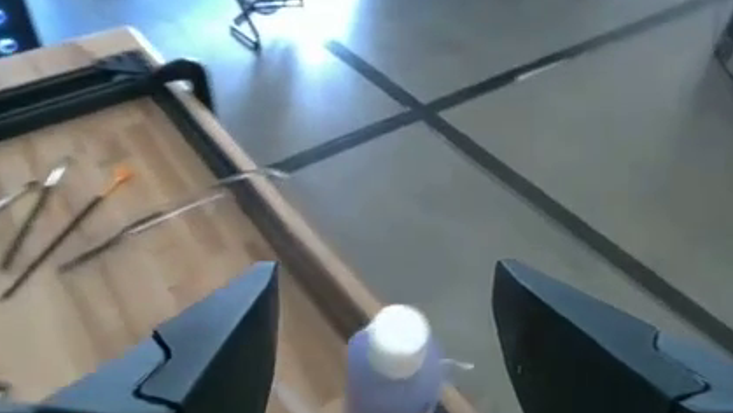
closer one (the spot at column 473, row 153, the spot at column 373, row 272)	The spot at column 373, row 272
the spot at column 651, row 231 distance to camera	1.76 m
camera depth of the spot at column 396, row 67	2.35 m
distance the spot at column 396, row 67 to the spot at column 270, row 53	0.54 m
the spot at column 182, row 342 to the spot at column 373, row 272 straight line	1.52 m
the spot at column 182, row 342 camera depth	0.07 m
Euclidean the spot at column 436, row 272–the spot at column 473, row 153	0.56 m
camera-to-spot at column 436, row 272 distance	1.59 m
